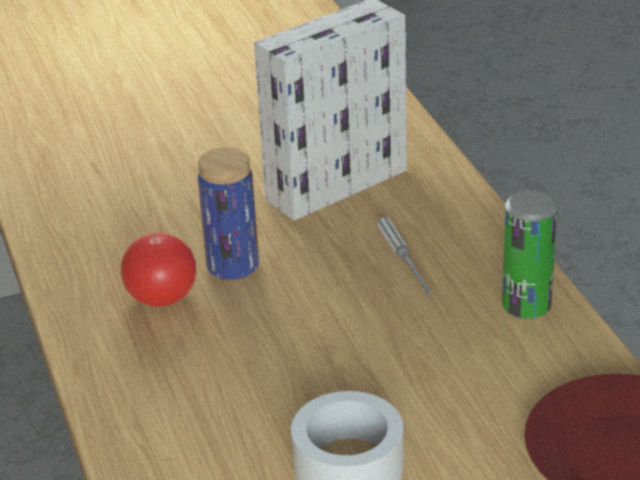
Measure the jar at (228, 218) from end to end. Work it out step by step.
Real size ≈ 14.9 cm
Opposite edges: (222, 147), (234, 279)
Size in pixels = √((234 - 222)² + (279 - 147)²) = 133 px
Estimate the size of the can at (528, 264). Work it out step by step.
Real size ≈ 13.9 cm
Opposite edges: (526, 319), (531, 191)
Size in pixels = √((531 - 526)² + (319 - 191)²) = 128 px
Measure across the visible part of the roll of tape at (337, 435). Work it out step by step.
Real size ≈ 10.3 cm
Opposite edges: (291, 435), (402, 435)
Size in pixels = 402 - 291 = 111 px
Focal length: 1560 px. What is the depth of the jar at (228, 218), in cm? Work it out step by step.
Distance from the camera = focal length × real size / size in pixels = 1560 × 14.9 / 133 = 174.8 cm
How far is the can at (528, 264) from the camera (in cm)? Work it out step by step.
Distance from the camera = focal length × real size / size in pixels = 1560 × 13.9 / 128 = 169.4 cm
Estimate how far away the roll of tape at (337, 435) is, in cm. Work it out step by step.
Distance from the camera = focal length × real size / size in pixels = 1560 × 10.3 / 111 = 144.8 cm
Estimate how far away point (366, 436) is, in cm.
150.1
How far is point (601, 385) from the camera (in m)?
1.53
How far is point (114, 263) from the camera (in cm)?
176.6
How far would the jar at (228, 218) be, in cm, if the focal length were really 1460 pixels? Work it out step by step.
Distance from the camera = focal length × real size / size in pixels = 1460 × 14.9 / 133 = 163.6 cm
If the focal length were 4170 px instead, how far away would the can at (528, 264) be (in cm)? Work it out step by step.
Distance from the camera = focal length × real size / size in pixels = 4170 × 13.9 / 128 = 452.8 cm
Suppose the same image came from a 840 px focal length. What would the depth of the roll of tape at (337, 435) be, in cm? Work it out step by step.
Distance from the camera = focal length × real size / size in pixels = 840 × 10.3 / 111 = 77.9 cm
